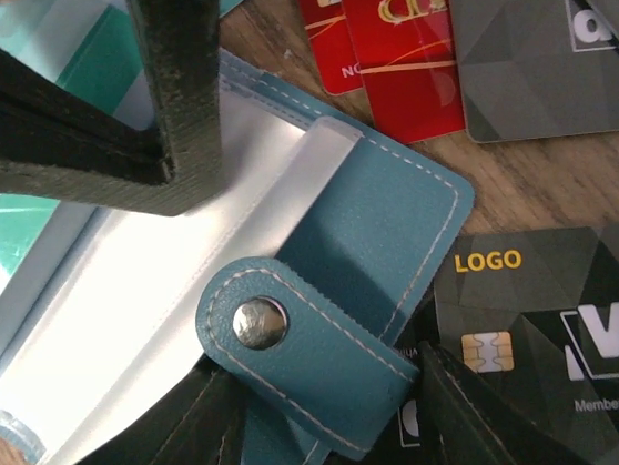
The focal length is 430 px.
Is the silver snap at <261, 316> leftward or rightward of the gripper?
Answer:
Left
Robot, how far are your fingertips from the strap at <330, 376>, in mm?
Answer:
16 mm
